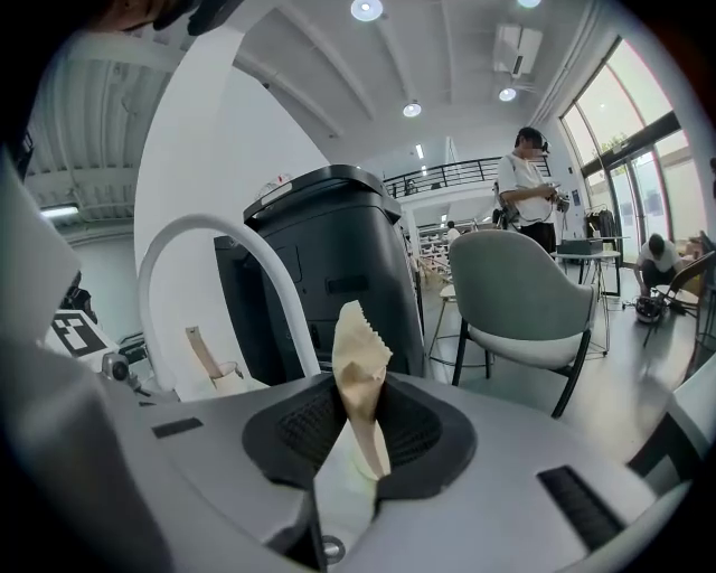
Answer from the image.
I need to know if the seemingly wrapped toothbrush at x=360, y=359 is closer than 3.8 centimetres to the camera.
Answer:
Nope.
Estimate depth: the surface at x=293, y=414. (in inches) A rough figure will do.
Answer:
2 inches.
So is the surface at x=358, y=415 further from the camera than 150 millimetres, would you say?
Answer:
Nope.
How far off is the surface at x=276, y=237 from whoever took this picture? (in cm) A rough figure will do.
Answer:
53 centimetres.
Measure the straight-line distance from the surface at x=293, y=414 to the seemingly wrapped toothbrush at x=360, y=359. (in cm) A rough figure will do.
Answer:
4 centimetres.
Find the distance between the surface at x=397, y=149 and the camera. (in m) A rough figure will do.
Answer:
4.43 metres.
